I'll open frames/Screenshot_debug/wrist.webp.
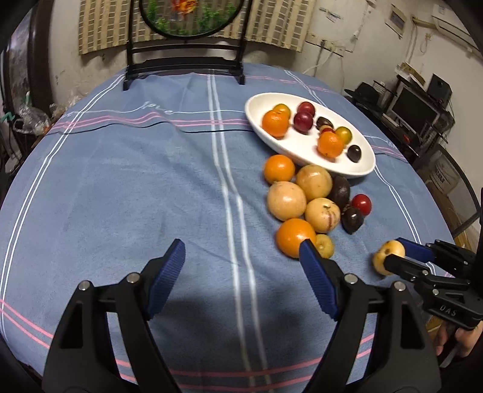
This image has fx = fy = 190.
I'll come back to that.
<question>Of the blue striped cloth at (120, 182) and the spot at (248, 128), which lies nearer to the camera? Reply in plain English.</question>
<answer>The closer one is the blue striped cloth at (120, 182).</answer>
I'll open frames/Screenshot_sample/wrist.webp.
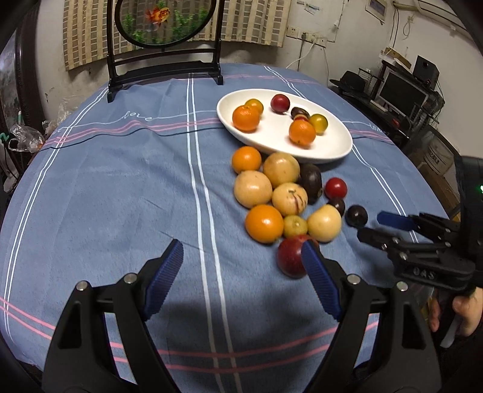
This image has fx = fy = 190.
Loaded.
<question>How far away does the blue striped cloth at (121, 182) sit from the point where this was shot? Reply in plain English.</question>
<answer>About 20.8 centimeters from the camera.</answer>
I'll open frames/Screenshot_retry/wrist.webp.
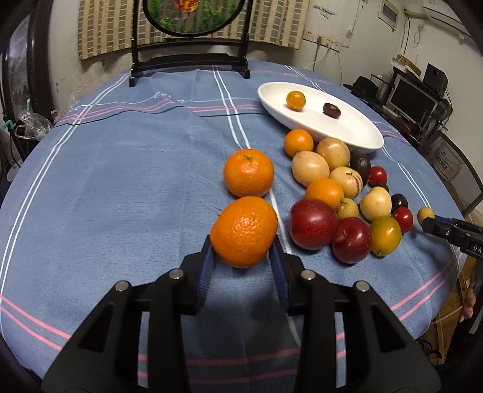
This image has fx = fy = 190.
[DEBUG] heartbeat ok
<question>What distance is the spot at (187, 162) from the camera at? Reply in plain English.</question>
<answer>19.3 centimeters from the camera.</answer>
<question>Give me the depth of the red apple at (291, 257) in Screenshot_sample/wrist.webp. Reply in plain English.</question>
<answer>Roughly 14.1 centimeters.</answer>
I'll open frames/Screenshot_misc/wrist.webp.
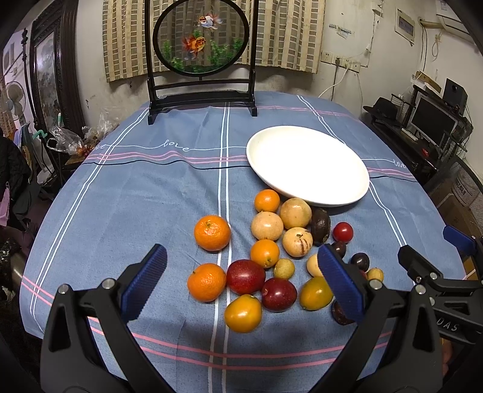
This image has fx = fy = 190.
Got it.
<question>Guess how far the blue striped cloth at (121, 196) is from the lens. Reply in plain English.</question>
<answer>Maybe 28.8 centimeters.</answer>
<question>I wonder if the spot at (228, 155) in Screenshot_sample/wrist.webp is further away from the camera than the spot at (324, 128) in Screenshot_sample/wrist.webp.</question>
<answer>no</answer>
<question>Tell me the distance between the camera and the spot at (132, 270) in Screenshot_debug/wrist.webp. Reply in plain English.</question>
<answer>That's 13.2 centimeters.</answer>
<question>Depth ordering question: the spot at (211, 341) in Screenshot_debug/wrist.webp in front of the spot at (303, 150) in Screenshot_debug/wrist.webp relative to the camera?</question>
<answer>yes</answer>
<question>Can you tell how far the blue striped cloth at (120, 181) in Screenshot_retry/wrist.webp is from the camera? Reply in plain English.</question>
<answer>I'd say 16.5 centimeters.</answer>
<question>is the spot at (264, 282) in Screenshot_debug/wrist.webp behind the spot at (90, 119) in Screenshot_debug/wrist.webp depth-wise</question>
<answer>no</answer>
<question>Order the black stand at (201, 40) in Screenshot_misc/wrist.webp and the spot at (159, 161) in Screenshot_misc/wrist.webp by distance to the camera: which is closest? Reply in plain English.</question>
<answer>Looks like the spot at (159, 161) in Screenshot_misc/wrist.webp.</answer>
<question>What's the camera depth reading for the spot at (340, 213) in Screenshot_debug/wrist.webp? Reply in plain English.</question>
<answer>Approximately 19.6 centimeters.</answer>
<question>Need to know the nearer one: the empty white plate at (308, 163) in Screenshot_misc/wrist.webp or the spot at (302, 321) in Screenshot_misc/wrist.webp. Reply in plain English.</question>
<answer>The spot at (302, 321) in Screenshot_misc/wrist.webp is closer to the camera.</answer>
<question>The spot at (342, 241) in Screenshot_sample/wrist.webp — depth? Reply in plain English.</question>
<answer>About 18.6 centimeters from the camera.</answer>
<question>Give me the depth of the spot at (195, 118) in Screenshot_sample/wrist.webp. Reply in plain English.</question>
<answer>I'd say 32.3 centimeters.</answer>
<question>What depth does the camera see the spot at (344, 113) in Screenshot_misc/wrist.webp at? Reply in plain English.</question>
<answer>60.6 centimeters.</answer>
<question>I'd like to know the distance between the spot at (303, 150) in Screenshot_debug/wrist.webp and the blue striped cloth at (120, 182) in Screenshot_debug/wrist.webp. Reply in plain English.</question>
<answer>26.5 centimeters or so.</answer>
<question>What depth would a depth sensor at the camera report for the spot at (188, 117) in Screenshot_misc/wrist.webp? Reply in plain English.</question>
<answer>Approximately 52.1 centimeters.</answer>
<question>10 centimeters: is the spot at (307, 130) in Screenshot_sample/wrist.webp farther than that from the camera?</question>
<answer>yes</answer>
